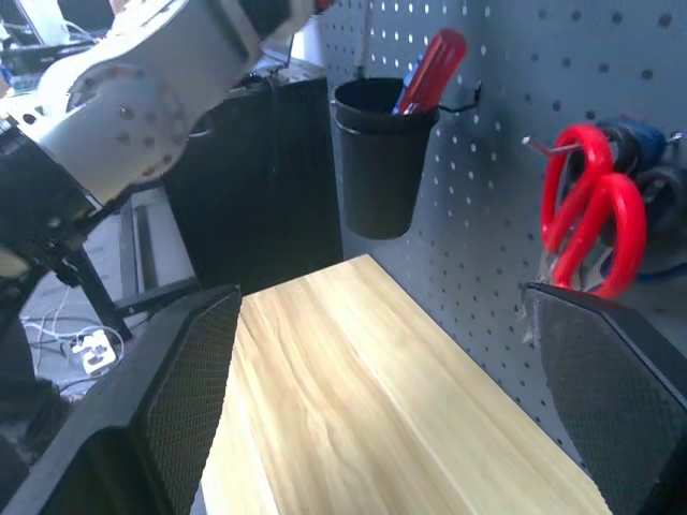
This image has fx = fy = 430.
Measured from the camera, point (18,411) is 102.1 centimeters away.
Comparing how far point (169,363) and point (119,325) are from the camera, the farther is point (119,325).
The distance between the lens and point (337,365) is 46.4 centimeters.
